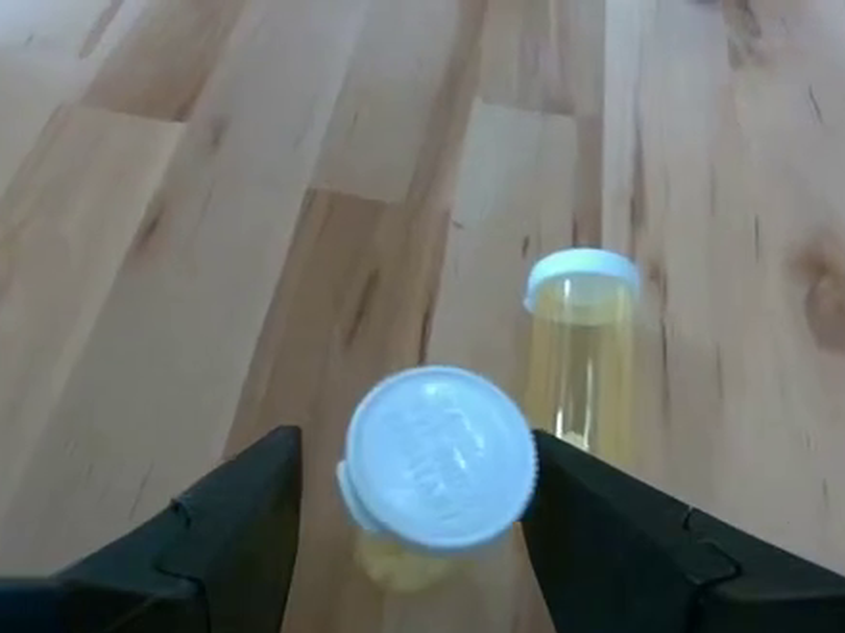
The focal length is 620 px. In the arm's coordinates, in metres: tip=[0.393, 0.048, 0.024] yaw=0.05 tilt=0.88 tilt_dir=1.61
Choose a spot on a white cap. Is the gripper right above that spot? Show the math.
White cap: at (438, 461)
Going straight down, the gripper lands at: (421, 458)
Gap right in the image ≈ 0.000 m
Gap up in the image ≈ -0.010 m
Image right, in the arm's axes = (cos(yaw), sin(yaw)) = (cos(0.05), sin(0.05)) = (0.999, 0.050)
Image up, in the arm's axes = (-sin(yaw), cos(yaw)) = (-0.050, 0.999)
Move = gap right · image right + gap up · image up = 0.000 · (0.999, 0.050) + (-0.010) · (-0.050, 0.999) = (0.001, -0.010) m
Target = tip + move = (0.393, 0.048) + (0.001, -0.010) = (0.394, 0.038) m
Distance to move = √(0.001² + (-0.010)²) = 0.010 m
Lined up (within 0.02 m)? 0.010 < 0.02, so yes
